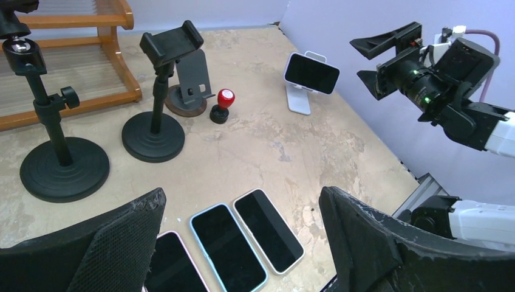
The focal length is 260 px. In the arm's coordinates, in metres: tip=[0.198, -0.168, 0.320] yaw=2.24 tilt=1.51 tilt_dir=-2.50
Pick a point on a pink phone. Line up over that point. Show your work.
Pink phone: pixel (174, 275)
Spot straight below the gripper: (177, 290)
Gap right in the picture ≈ -0.009 m
Gap up in the picture ≈ 0.017 m
Picture right, in the arm's axes = (cos(yaw), sin(yaw)) = (cos(2.24), sin(2.24)) = (-0.620, 0.784)
Picture up, in the arm's axes = (-sin(yaw), cos(yaw)) = (-0.784, -0.620)
Move = gap right * picture right + gap up * picture up = -0.009 * (-0.620, 0.784) + 0.017 * (-0.784, -0.620) = (-0.008, -0.018) m
Goal = tip + move = (0.198, -0.168) + (-0.008, -0.018) = (0.190, -0.186) m
Distance to move = sqrt((-0.008)^2 + (-0.018)^2) = 0.01970 m
Lined up before the move (within 0.02 m)? 0.01970 < 0.02, so yes
